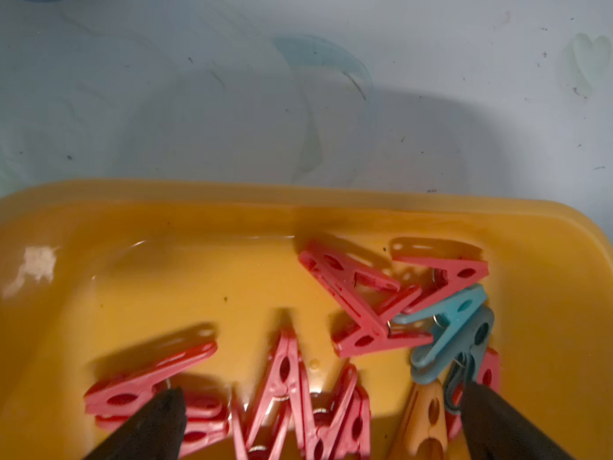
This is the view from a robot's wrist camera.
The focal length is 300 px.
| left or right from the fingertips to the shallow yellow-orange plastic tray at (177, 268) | Left |
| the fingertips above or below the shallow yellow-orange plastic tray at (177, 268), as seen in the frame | Below |
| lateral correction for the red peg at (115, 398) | Left |
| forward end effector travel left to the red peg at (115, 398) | 1 inch |
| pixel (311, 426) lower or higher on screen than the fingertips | Lower |
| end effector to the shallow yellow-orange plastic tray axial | 2 inches |
